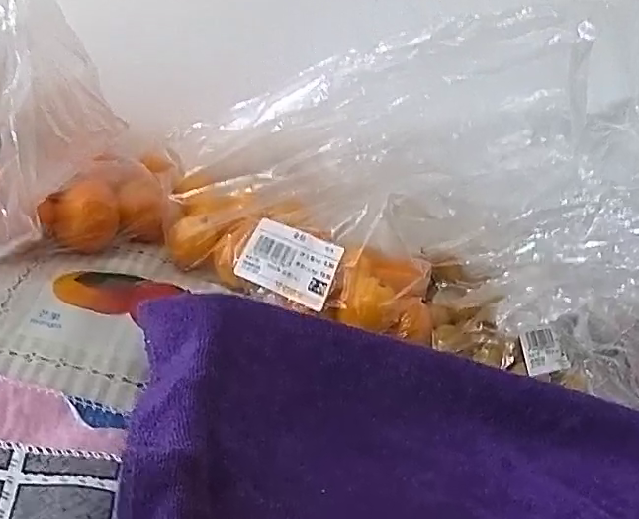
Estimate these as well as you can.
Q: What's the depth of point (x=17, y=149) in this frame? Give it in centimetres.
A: 21.2 cm.
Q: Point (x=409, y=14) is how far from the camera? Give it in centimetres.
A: 38.5 cm.
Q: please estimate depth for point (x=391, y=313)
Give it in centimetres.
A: 33.1 cm.
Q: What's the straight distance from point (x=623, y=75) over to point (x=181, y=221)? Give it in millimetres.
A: 320 mm.
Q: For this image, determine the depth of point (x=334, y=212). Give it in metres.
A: 0.344 m.
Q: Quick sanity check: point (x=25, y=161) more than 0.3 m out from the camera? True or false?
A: False.
